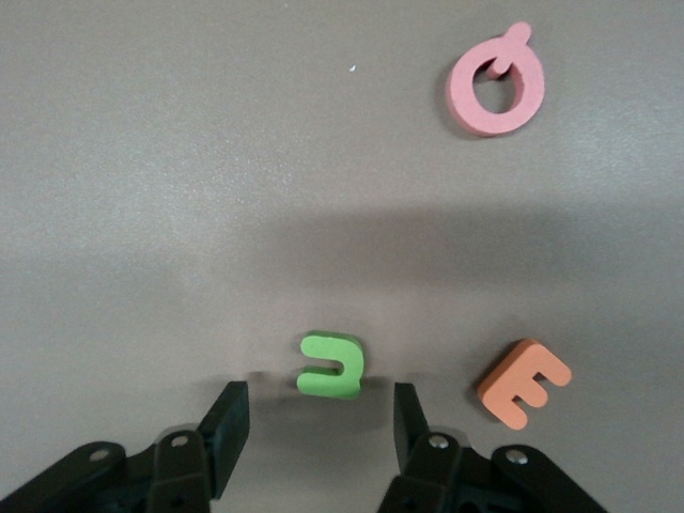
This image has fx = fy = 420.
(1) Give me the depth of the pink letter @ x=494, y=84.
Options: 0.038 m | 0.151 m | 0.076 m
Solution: 0.151 m
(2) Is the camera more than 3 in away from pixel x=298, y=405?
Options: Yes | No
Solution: Yes
